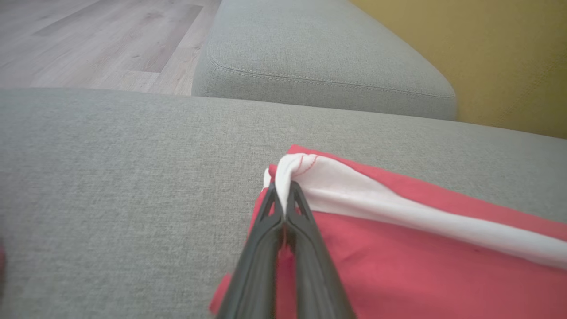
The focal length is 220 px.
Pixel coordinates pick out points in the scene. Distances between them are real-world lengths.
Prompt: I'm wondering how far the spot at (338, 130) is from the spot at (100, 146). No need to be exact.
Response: about 190 mm

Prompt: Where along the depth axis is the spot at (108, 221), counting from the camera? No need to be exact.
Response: about 112 mm

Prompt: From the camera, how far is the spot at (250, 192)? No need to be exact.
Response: about 137 mm

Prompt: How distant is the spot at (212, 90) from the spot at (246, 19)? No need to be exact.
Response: about 222 mm

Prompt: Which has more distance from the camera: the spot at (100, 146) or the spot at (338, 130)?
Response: the spot at (338, 130)

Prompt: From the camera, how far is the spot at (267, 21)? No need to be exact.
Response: about 465 mm

